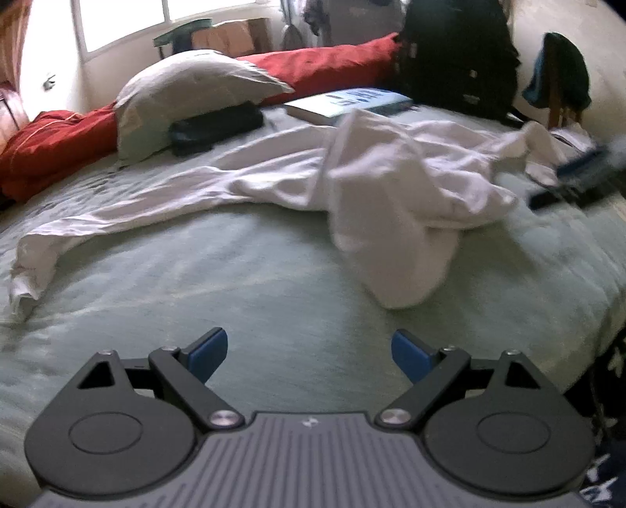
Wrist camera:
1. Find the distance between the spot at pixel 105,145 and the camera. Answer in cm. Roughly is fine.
about 62cm
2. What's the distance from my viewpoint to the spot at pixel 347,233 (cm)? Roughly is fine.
about 21cm
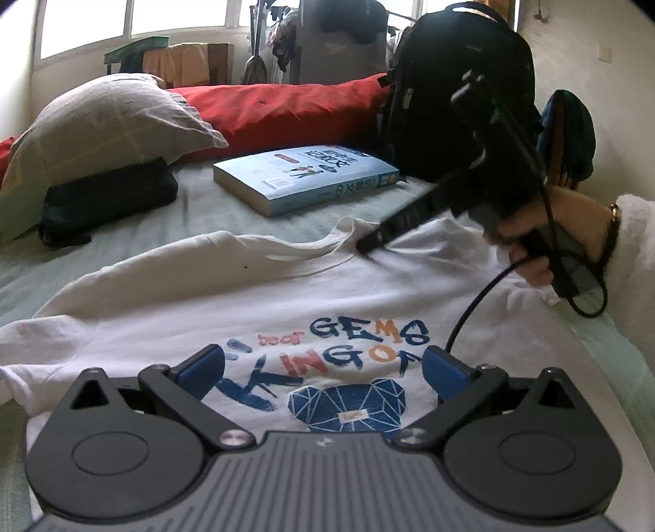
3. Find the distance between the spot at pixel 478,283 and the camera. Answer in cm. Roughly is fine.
about 26cm
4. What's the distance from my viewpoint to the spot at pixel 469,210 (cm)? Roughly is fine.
about 20cm
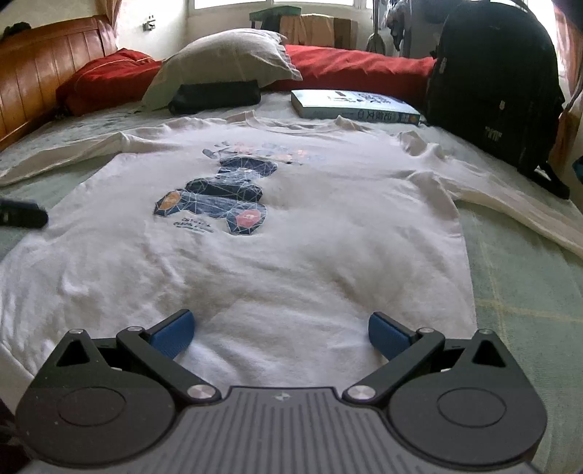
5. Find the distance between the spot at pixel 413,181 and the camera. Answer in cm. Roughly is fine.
about 26cm
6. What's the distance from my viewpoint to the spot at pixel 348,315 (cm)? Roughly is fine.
about 15cm
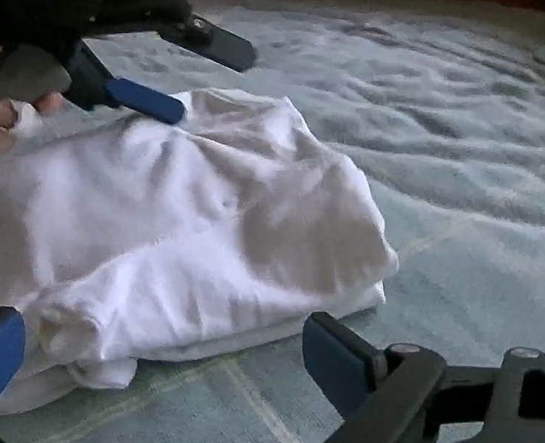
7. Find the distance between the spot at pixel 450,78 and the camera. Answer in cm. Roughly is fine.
about 46cm
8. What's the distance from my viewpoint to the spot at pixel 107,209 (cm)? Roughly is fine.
about 28cm
